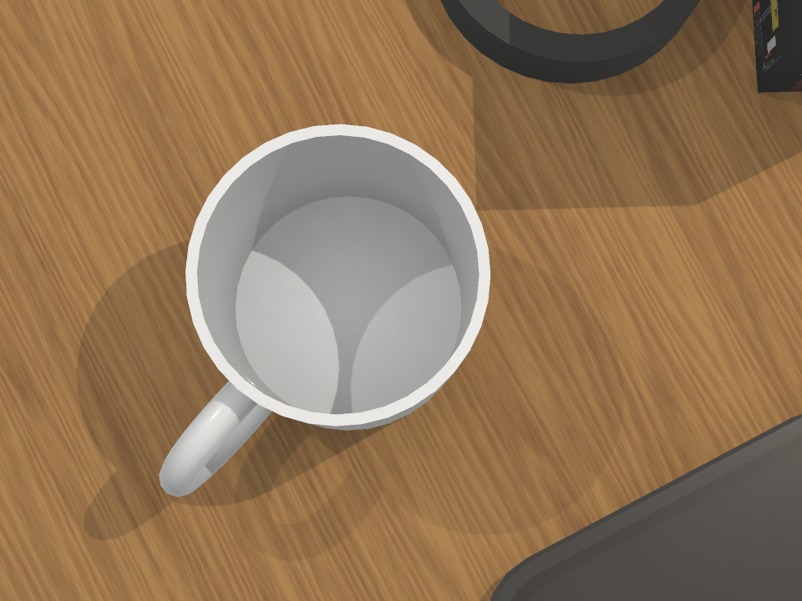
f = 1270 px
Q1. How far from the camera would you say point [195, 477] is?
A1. 34.5 cm

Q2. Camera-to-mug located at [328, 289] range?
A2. 41.3 cm

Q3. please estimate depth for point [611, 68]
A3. 41.4 cm

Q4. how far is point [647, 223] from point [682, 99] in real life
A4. 4.4 cm

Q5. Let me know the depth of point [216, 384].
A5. 41.3 cm

